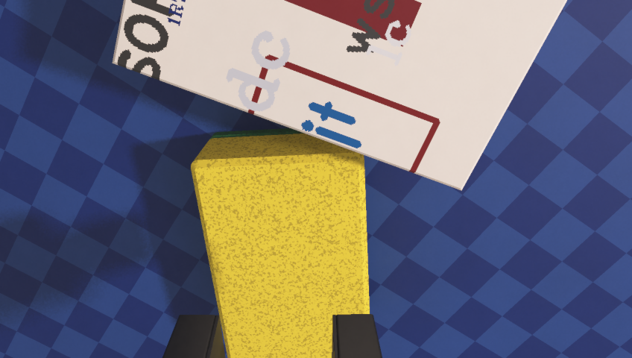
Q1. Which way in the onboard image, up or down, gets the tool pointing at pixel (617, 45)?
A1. Up

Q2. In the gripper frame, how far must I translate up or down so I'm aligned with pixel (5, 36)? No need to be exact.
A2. 2in up

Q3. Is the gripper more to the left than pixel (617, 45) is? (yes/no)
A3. Yes

